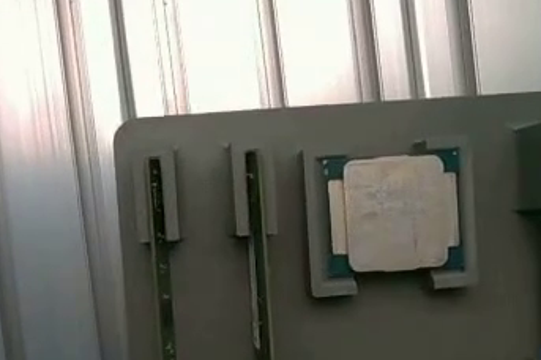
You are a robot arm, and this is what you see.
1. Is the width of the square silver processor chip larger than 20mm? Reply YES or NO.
YES
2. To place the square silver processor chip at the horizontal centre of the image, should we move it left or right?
left
